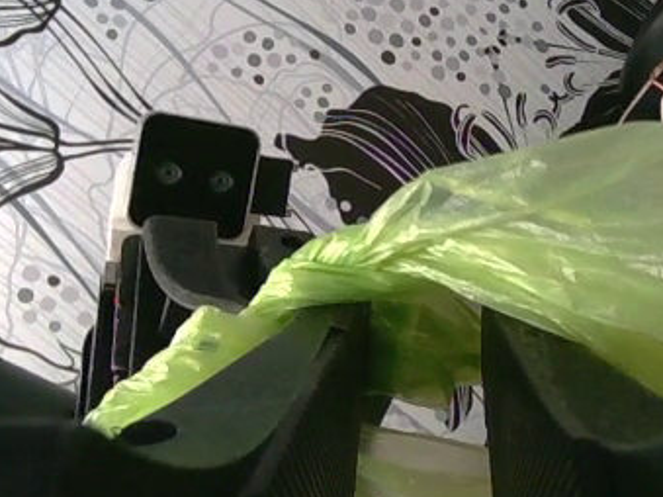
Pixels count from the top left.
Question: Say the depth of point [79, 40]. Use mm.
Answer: 717 mm

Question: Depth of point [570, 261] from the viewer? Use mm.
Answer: 119 mm

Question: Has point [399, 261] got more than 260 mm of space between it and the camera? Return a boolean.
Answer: false

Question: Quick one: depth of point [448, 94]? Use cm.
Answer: 77.1 cm

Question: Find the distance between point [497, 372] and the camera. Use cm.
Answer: 11.0 cm

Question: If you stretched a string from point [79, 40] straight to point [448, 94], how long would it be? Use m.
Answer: 0.359 m

